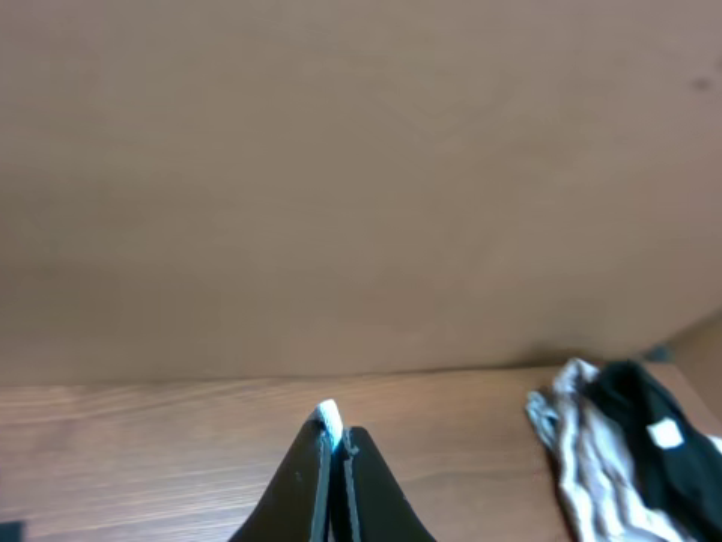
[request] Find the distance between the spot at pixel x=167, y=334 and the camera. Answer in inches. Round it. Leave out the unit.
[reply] 20
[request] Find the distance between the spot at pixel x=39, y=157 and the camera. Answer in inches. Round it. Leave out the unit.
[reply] 12
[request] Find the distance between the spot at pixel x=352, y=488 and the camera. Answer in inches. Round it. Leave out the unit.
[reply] 3
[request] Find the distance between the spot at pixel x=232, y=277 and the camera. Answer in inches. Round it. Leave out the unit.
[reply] 18
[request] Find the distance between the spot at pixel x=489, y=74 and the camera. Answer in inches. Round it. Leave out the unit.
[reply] 13
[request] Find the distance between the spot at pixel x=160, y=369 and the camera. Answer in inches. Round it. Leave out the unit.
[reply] 23
